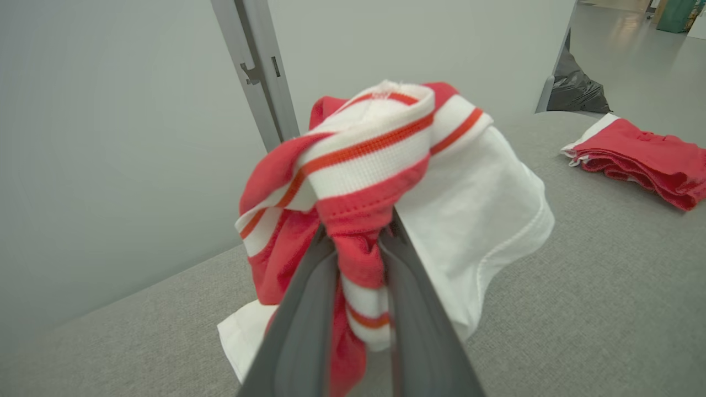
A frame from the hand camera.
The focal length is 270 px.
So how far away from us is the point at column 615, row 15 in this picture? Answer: 259.2 centimeters.
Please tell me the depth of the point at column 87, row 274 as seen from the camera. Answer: 49.2 centimeters.
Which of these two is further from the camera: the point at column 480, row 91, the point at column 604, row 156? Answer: The point at column 480, row 91.
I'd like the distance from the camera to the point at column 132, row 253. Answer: 51.8 centimeters.
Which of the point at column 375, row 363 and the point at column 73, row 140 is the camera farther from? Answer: The point at column 73, row 140.
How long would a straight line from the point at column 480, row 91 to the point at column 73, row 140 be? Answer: 93.2 centimeters.
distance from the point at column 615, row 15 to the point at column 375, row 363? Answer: 408.4 centimeters.
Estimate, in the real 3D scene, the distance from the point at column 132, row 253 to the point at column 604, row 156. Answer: 79.9 centimeters.
